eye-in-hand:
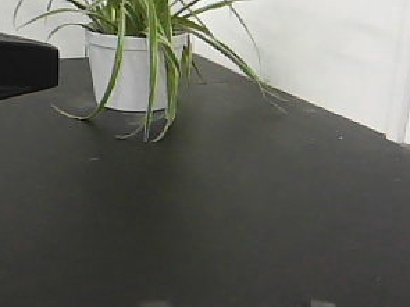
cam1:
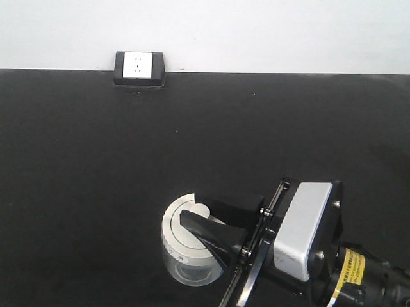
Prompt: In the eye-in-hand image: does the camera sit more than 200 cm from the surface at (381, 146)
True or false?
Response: False

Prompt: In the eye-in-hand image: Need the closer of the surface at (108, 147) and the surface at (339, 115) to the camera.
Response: The surface at (108, 147)

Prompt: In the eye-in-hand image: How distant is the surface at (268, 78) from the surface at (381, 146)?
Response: About 42.9 cm

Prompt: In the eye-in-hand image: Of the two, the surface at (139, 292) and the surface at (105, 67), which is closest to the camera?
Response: The surface at (139, 292)

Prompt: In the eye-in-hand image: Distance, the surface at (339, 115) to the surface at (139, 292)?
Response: About 71.4 cm

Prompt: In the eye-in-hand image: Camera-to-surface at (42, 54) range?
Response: About 37.4 cm

